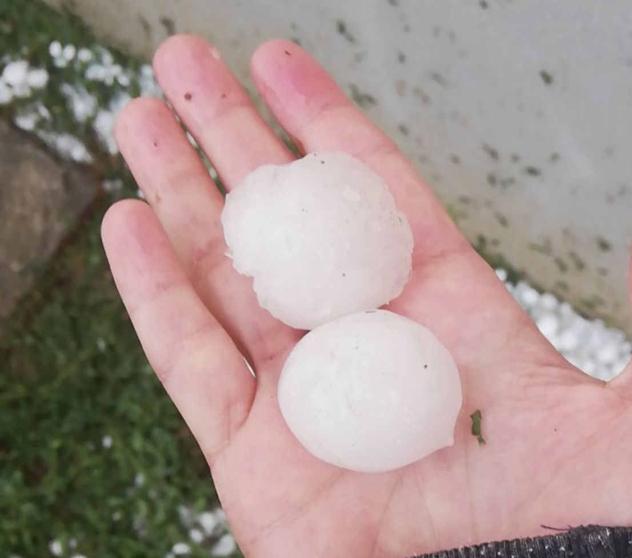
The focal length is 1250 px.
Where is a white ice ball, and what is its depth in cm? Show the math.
Position in the image: (318, 238)
Edge pixels: (224, 207), (410, 268)
Size in pixels = √((410 - 224)² + (268 - 207)²) = 196 px
Physical size ≈ 4.8 cm
Distance = focal length × physical size / size in pixels = 1250 × 4.8 / 196 = 30.6 cm
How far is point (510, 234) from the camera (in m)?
0.41
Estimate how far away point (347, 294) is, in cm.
30.6
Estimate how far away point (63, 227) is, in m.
0.44
